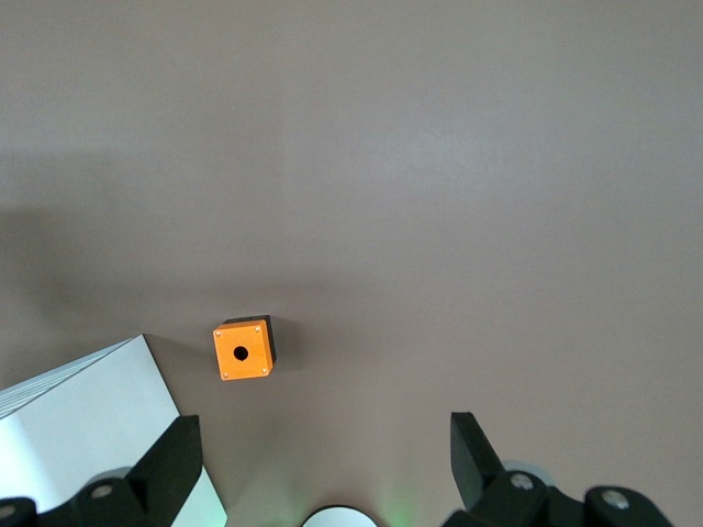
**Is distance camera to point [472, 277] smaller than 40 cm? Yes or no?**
No

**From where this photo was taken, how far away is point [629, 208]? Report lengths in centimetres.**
Approx. 64 cm

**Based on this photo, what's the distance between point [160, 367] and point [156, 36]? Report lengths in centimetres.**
Approx. 51 cm

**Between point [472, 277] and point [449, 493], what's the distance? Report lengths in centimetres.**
Approx. 37 cm

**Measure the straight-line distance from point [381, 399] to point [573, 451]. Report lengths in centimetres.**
Approx. 33 cm

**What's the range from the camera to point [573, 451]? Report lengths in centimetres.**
Approx. 70 cm

